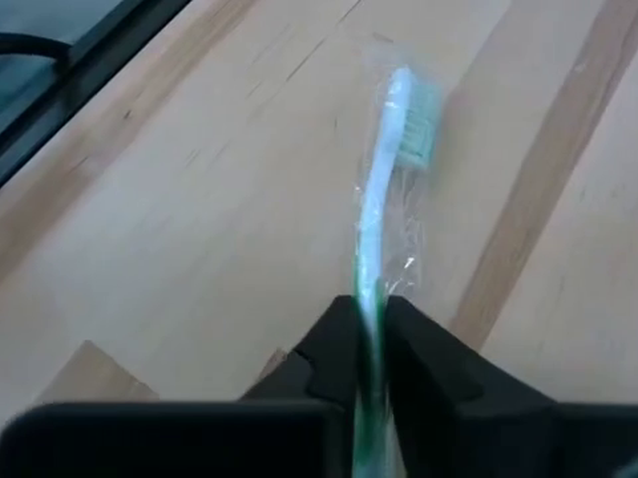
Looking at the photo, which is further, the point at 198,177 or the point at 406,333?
the point at 198,177

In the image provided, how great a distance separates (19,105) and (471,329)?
0.476 feet

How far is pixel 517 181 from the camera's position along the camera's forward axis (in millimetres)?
117

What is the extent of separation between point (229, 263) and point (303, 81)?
61mm

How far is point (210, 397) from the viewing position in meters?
0.10

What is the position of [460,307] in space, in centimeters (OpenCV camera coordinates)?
(3.5, 1.7, 10.5)

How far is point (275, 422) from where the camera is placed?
0.03m

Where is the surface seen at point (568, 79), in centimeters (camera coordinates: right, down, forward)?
(7.6, -4.9, 12.8)

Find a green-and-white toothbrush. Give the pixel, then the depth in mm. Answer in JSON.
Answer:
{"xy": [384, 174], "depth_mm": 114}

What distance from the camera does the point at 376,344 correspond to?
0.10 metres

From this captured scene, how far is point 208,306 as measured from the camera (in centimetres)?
10.9

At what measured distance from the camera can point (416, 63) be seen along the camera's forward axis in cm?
13.3

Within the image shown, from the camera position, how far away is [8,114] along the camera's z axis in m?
0.13

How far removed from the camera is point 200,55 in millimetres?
139

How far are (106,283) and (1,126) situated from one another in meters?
0.06

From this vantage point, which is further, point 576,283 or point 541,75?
point 541,75

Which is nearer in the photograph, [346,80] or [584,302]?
[584,302]

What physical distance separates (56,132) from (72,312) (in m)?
0.06
